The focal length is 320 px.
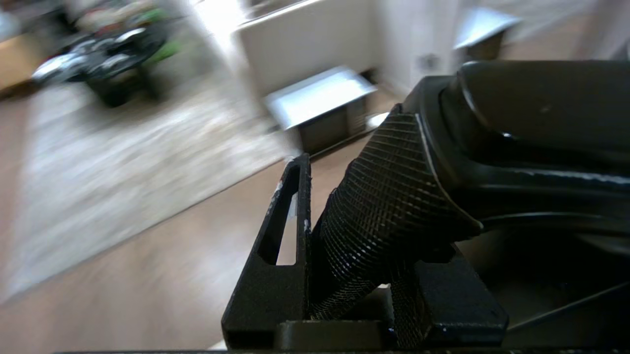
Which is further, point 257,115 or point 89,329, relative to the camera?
point 257,115

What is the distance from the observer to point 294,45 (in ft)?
5.69

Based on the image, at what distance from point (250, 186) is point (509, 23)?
1.95m

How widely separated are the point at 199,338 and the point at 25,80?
3.11m

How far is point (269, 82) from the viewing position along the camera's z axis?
178.2 centimetres

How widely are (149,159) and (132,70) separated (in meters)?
0.82

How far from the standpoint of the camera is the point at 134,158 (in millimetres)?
2137

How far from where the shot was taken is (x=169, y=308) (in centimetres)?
139.6

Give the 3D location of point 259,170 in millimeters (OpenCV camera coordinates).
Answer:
(-336, -48, 1903)

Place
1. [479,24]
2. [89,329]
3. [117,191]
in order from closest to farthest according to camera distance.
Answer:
[89,329], [117,191], [479,24]

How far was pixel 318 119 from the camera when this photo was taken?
1.71 metres

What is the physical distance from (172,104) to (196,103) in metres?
0.20

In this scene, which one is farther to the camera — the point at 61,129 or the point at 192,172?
the point at 61,129

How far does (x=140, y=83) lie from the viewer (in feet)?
8.80

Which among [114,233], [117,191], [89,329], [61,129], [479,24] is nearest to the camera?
[89,329]

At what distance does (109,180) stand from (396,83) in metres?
1.97

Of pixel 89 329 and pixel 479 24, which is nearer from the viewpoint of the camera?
pixel 89 329

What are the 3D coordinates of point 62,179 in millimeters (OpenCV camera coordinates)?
(-1658, 8, 2079)

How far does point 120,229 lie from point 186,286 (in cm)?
58.5

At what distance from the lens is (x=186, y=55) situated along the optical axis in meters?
3.06

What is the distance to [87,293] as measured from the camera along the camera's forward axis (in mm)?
1495

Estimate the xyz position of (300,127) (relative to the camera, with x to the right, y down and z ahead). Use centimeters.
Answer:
(-8.0, -27.2, 168.4)

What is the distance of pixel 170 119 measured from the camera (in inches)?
93.85
